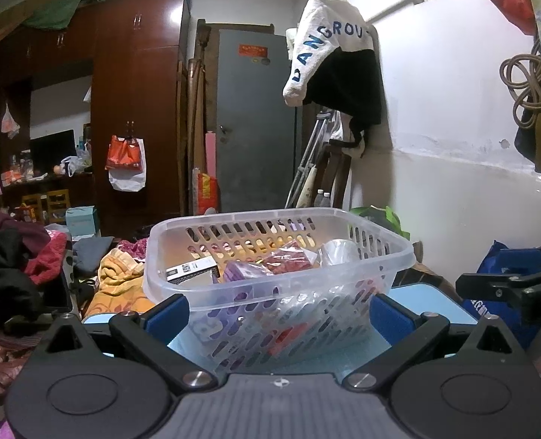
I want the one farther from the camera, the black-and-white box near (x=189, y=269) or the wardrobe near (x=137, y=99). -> The wardrobe is more distant.
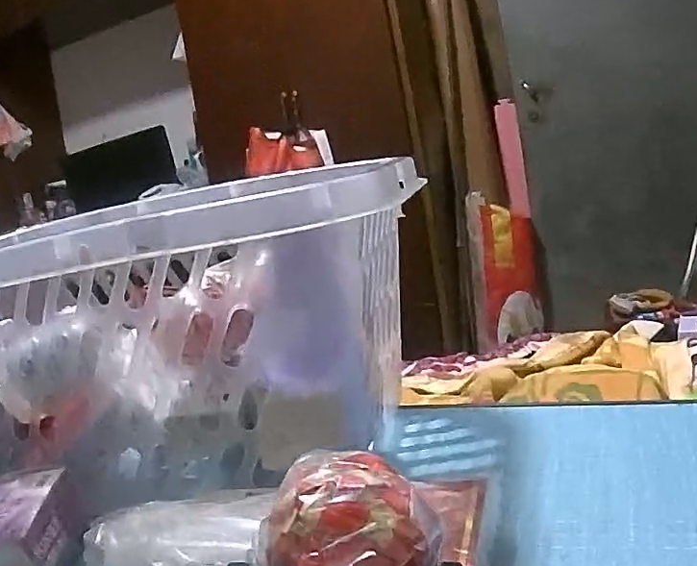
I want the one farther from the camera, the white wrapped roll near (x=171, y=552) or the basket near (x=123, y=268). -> The basket is more distant.
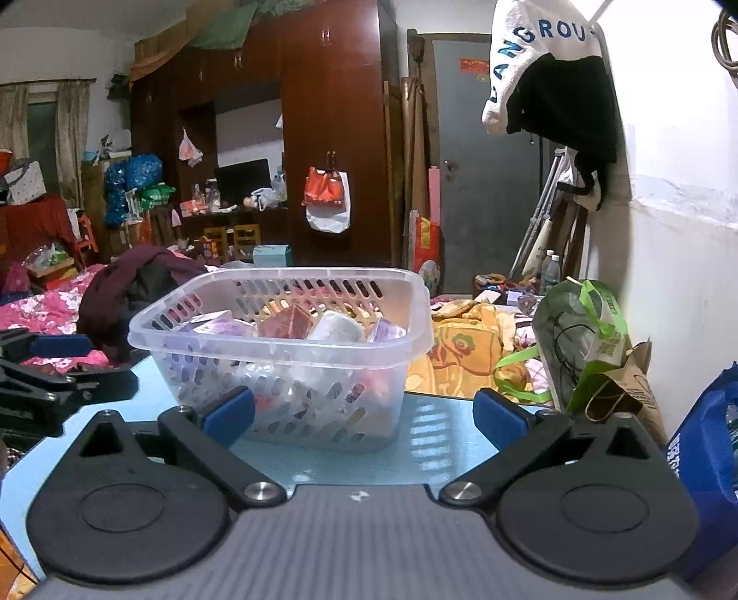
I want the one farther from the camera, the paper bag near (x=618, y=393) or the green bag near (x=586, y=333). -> The green bag is more distant.
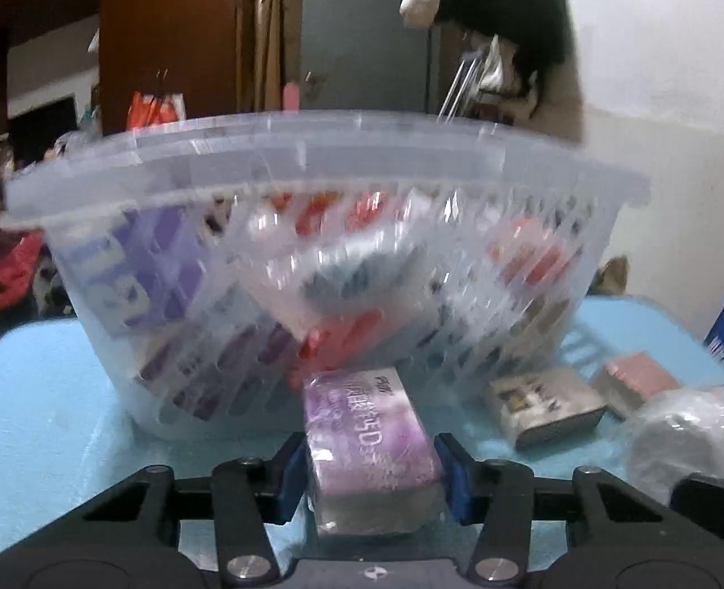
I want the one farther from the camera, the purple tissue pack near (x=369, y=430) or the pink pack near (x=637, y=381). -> The pink pack is more distant.
